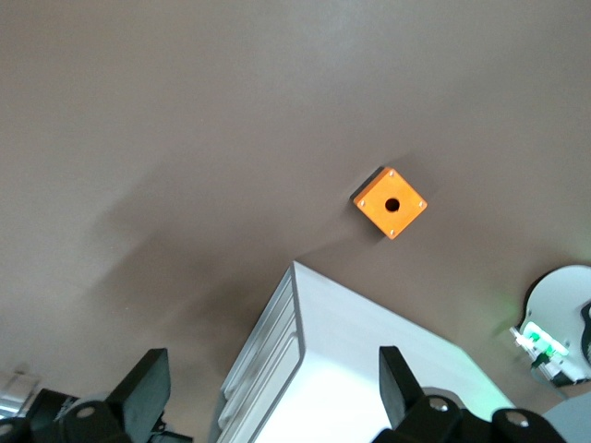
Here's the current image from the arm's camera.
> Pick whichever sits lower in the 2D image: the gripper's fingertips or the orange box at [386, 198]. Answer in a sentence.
The gripper's fingertips are lower in the 2D image.
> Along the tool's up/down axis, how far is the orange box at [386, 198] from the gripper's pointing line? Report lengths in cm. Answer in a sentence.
In the gripper frame, the orange box at [386, 198]'s up/down displacement from the approach line is 5.3 cm up.
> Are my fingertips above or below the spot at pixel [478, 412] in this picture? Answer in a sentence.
The fingertips appear above the spot at pixel [478, 412] in the picture.
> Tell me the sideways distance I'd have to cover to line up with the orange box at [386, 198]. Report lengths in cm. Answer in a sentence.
With respect to the gripper tips, the lateral displacement of the orange box at [386, 198] is 14.2 cm to the right.
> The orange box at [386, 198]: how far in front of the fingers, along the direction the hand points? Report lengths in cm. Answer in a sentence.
The fingertips would come level with the orange box at [386, 198] after a forward move of 35.7 cm.
